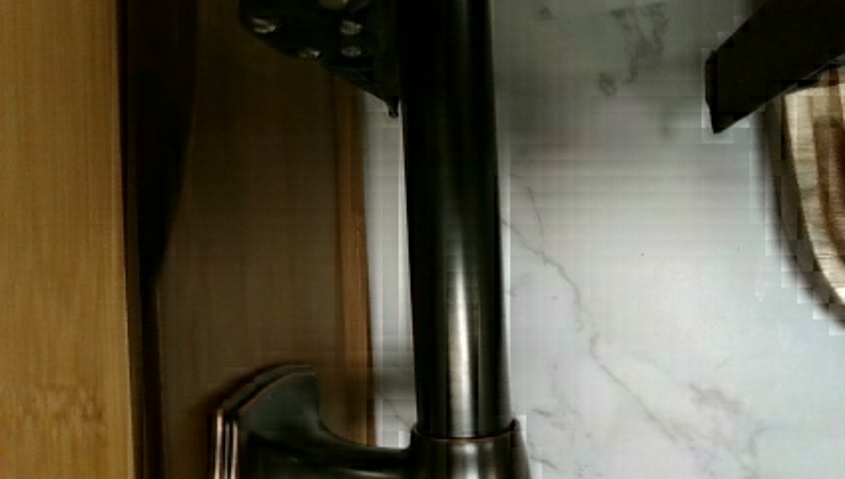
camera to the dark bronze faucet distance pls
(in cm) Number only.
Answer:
13.1
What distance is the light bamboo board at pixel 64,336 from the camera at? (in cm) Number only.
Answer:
10.2
